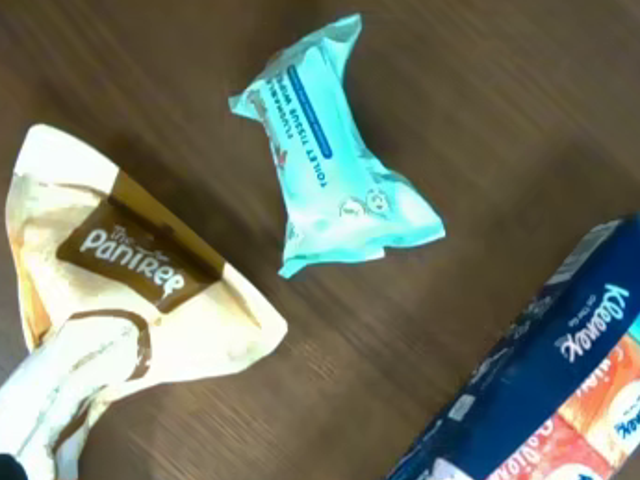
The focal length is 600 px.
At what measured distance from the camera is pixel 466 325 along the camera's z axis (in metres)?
0.328

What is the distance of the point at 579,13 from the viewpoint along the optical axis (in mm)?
365

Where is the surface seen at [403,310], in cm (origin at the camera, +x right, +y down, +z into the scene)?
(4.6, 3.9, 32.7)

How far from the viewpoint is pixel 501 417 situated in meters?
0.264

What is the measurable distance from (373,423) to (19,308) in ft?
0.626

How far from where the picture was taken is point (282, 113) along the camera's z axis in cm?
29.4

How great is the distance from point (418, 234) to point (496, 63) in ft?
0.444

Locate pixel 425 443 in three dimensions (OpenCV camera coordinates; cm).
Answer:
(5.4, 10.3, 29.6)

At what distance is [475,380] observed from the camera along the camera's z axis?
0.306 m

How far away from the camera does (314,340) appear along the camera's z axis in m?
0.322

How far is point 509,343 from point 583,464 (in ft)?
0.223

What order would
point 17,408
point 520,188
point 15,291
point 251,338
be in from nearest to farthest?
point 17,408 < point 251,338 < point 15,291 < point 520,188

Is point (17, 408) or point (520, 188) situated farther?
point (520, 188)

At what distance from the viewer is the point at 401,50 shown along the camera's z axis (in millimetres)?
353

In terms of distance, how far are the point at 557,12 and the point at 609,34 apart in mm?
35

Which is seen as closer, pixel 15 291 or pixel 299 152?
pixel 299 152

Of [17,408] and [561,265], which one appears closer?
[17,408]

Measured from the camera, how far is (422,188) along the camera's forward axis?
34.0cm

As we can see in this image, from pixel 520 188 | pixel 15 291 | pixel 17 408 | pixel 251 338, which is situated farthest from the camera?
pixel 520 188

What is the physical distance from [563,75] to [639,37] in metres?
0.059

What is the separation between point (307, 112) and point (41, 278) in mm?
142

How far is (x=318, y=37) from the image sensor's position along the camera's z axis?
11.82 inches

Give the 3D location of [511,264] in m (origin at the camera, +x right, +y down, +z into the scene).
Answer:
(0.109, 0.014, 0.336)
